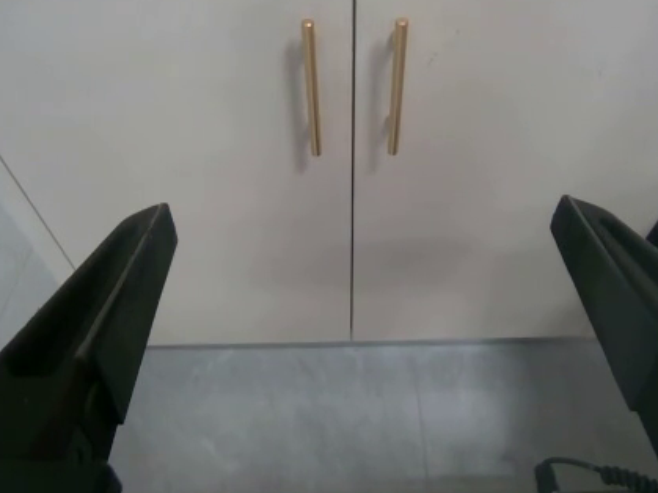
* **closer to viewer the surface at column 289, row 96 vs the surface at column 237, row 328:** The surface at column 289, row 96
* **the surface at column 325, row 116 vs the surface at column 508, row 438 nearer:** The surface at column 325, row 116
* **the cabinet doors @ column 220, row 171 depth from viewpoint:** 56.6 centimetres
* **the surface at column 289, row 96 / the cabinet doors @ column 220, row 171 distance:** 12.6 centimetres
